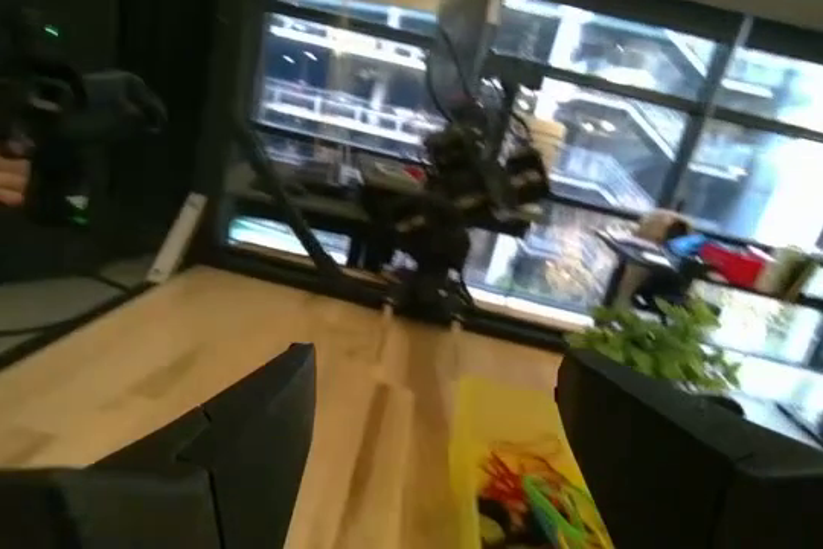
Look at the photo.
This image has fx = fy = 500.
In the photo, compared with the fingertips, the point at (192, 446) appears lower.
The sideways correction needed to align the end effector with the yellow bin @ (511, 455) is 0.101 metres to the right.
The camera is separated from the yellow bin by 0.474 metres.
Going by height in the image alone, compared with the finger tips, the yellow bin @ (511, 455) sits lower.
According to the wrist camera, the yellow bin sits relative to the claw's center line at 0.271 metres down.
